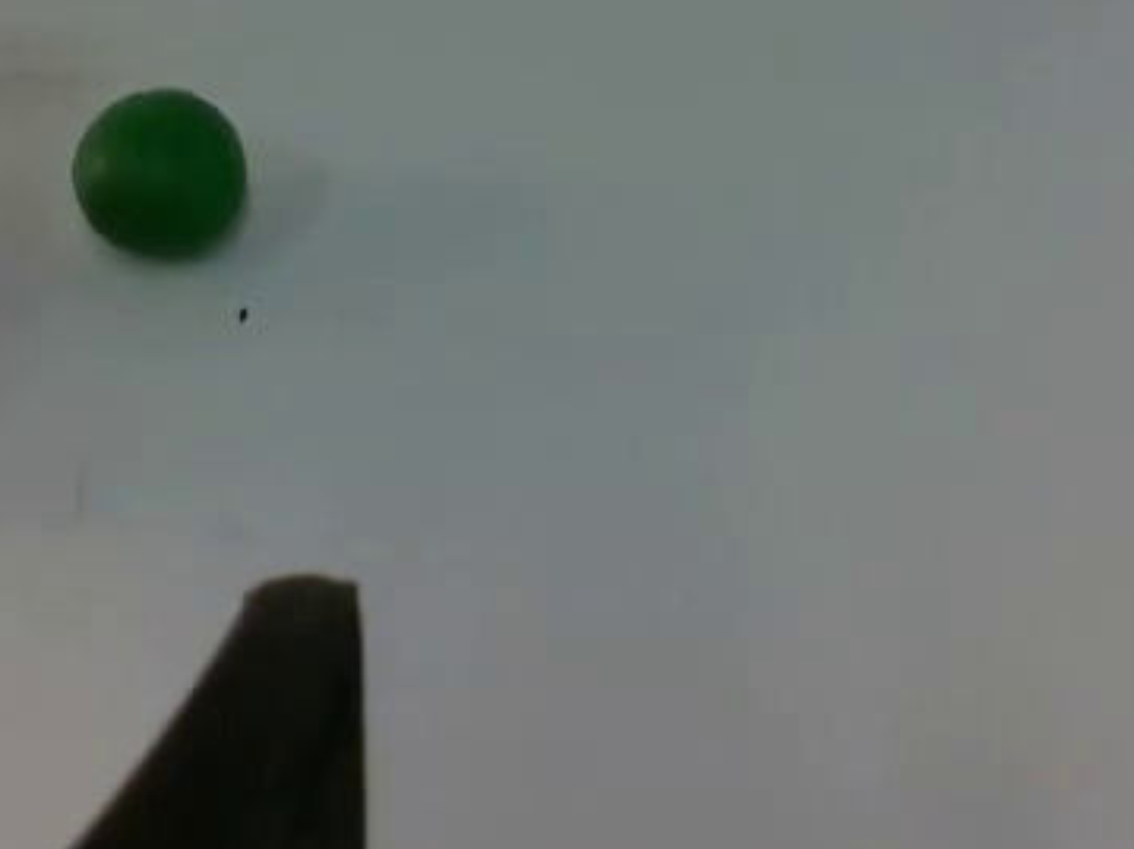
If the gripper fingers can only open to 10 cm, is the green ball narrow enough to fit between them? Yes or no? -> Yes.
To get the green ball to the horizontal middle of the wrist-camera image, which way does it need to be moved sideways? -> right
